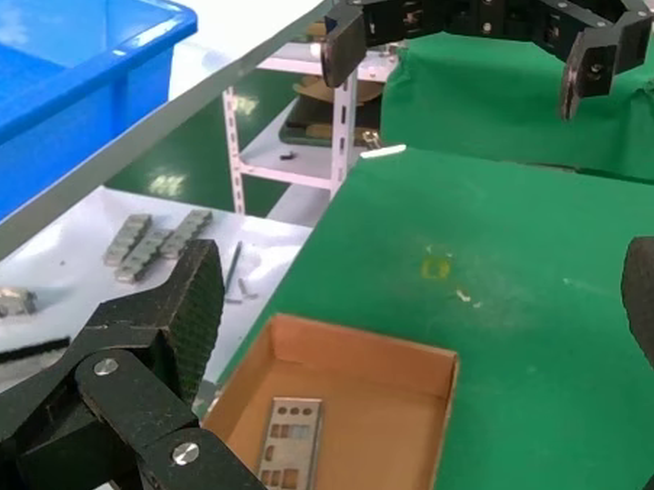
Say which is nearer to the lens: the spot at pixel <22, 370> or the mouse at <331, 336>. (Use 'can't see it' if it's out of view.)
can't see it
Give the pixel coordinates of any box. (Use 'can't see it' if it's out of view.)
<435, 428>
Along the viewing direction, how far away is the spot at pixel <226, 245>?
38.0 inches.
